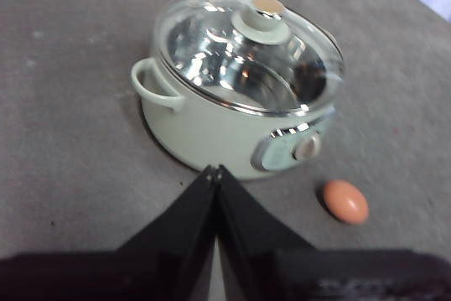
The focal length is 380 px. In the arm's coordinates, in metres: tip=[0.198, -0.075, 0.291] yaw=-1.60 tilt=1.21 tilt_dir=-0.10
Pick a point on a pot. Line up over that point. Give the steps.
Pot: pixel (225, 109)
Going straight down, the gripper lands: below the image
Offset right in the image ~ 0.040 m
Offset up in the image ~ 0.198 m
Image right, in the arm's axes = (cos(yaw), sin(yaw)) = (cos(-1.60), sin(-1.60)) = (-0.029, -1.000)
Image up, in the arm's axes = (-sin(yaw), cos(yaw)) = (1.000, -0.029)
Move = offset right * image right + offset up * image up = 0.040 * (-0.029, -1.000) + 0.198 * (1.000, -0.029) = (0.197, -0.046) m
Target = tip + move = (0.198, -0.075) + (0.197, -0.046) = (0.395, -0.121) m
Length of the move = sqrt(0.197**2 + (-0.046)**2) = 0.202 m
Lined up already (within 0.02 m)? 0.202 >= 0.02, so no
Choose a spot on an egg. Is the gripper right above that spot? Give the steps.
Egg: pixel (347, 201)
Going straight down, the gripper lands: below the image
Offset right in the image ~ 0.216 m
Offset up in the image ~ 0.185 m
Image right, in the arm's axes = (cos(yaw), sin(yaw)) = (cos(-1.60), sin(-1.60)) = (-0.029, -1.000)
Image up, in the arm's axes = (-sin(yaw), cos(yaw)) = (1.000, -0.029)
Move = offset right * image right + offset up * image up = 0.216 * (-0.029, -1.000) + 0.185 * (1.000, -0.029) = (0.179, -0.221) m
Target = tip + move = (0.198, -0.075) + (0.179, -0.221) = (0.377, -0.296) m
Length of the move = sqrt(0.179**2 + (-0.221)**2) = 0.284 m
Lined up (within 0.02 m)? 0.284 >= 0.02, so no
